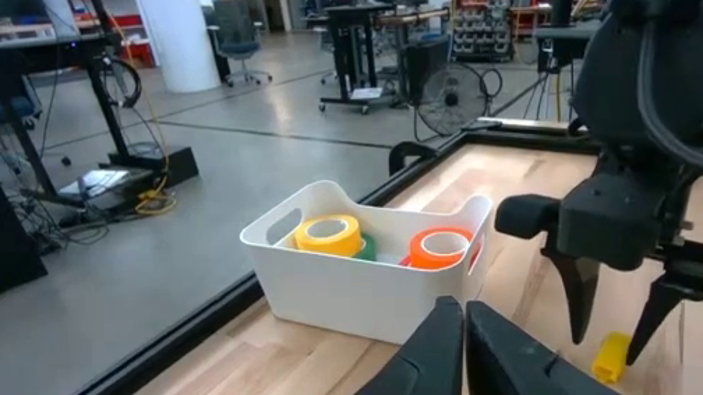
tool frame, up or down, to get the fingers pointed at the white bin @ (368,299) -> Down.
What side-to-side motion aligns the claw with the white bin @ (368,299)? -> 5.1 centimeters left.
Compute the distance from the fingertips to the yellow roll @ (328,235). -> About 35.2 centimeters.
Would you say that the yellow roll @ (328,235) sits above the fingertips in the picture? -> Yes.
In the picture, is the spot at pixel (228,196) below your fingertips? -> No.
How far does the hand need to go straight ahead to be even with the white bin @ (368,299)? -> About 21.4 centimeters.
